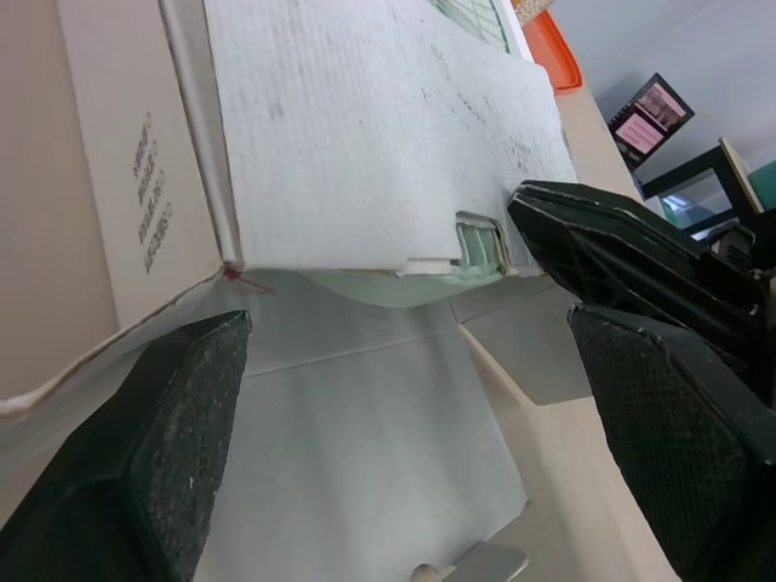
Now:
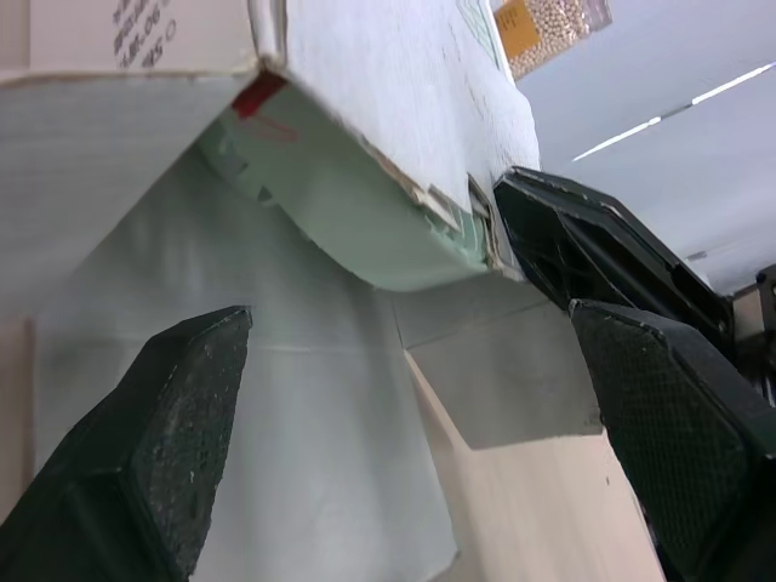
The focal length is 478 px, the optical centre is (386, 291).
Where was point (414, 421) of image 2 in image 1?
[474, 390]
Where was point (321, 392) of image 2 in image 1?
[380, 387]
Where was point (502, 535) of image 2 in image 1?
[577, 477]
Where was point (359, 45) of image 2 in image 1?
[316, 182]
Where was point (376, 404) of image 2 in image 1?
[434, 384]
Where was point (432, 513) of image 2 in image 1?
[499, 471]
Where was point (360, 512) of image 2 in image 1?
[427, 483]
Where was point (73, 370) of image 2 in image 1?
hidden
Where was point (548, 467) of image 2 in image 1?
hidden
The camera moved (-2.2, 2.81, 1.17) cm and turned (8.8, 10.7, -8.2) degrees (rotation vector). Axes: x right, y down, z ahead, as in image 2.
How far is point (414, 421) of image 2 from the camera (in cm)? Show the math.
Same point in image 1: (474, 390)
Lens distortion: small
Without the rotation = (474, 390) rotated by (-8.8, -10.7, 8.2) degrees = (365, 473)
Shift in y = 473 - 421 = 52 px
Pixels from centre = 473 - 291 = 182 px
Depth = (focal length × move down - pixels from centre × move ahead) / shift = (478 × 2.81 - 182 × 1.17) / 52 = (1343.18 - 212.94) / 52 = 1130.24 / 52 = 21.7 cm
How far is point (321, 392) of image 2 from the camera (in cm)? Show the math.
Same point in image 1: (380, 387)
Lens distortion: small
Without the rotation = (380, 387) rotated by (-8.8, -10.7, 8.2) degrees = (267, 461)
Shift in y = 461 - 392 = 69 px
Pixels from centre = 461 - 291 = 170 px
Depth = (focal length × move down - pixels from centre × move ahead) / shift = (478 × 2.81 - 170 × 1.17) / 69 = (1343.18 - 198.9) / 69 = 1144.28 / 69 = 16.6 cm
